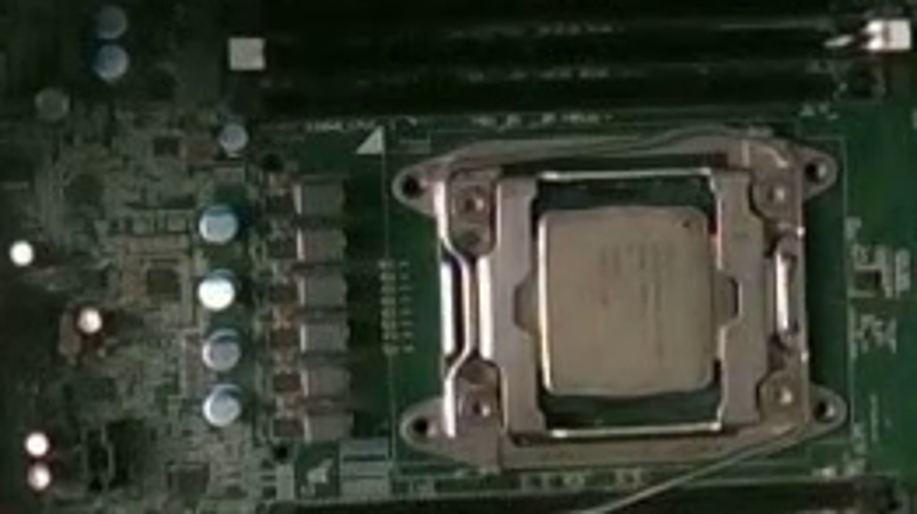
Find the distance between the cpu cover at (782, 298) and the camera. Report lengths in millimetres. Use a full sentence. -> The range from the camera to the cpu cover at (782, 298) is 318 millimetres.
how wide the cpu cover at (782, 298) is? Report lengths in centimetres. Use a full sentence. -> The estimated width of the cpu cover at (782, 298) is 8.3 centimetres.
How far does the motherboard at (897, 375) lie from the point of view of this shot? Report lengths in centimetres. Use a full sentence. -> The z-distance from the camera to the motherboard at (897, 375) is 32.5 centimetres.
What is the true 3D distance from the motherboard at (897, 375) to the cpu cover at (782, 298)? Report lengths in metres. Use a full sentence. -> The actual distance between the motherboard at (897, 375) and the cpu cover at (782, 298) is close to 0.035 metres.
